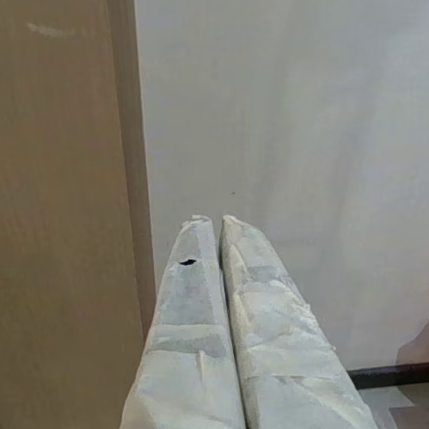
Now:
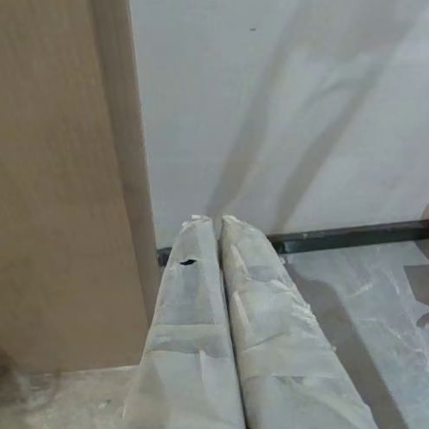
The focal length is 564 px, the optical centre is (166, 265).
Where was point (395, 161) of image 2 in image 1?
[361, 304]
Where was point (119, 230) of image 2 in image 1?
[135, 326]
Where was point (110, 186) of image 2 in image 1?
[130, 282]
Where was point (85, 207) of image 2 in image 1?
[111, 301]
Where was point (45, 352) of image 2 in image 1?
out of view
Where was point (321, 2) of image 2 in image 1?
[281, 172]
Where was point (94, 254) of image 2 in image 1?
[114, 351]
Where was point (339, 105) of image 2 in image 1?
[306, 253]
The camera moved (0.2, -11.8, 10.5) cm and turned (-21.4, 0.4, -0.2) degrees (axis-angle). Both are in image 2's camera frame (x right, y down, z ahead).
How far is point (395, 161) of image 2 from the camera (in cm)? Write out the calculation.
Match in image 1: (361, 304)
Lens distortion: small
With the camera's turn undone = (361, 304) rotated by (21.4, -0.4, 0.2) degrees = (366, 89)
Parallax in y = 89 − 161 = -72 px
Pixels from centre = 89 − 265 = -176 px
Depth = (focal length × move down − pixels from centre × move ahead) / parallax = (564 × (-11.8) − (-176) × 10.5) / (-72) = (-6655.2 − (-1848)) / (-72) = -4807.2 / (-72) = 66.8 cm
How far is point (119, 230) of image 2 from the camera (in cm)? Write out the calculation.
Match in image 1: (135, 326)
Lens distortion: small
With the camera's turn undone = (135, 326) rotated by (21.4, -0.4, 0.2) degrees = (130, 111)
Parallax in y = 111 − 230 = -119 px
Pixels from centre = 111 − 265 = -154 px
Depth = (focal length × move down − pixels from centre × move ahead) / parallax = (564 × (-11.8) − (-154) × 10.5) / (-119) = (-6655.2 − (-1617)) / (-119) = -5038.2 / (-119) = 42.3 cm
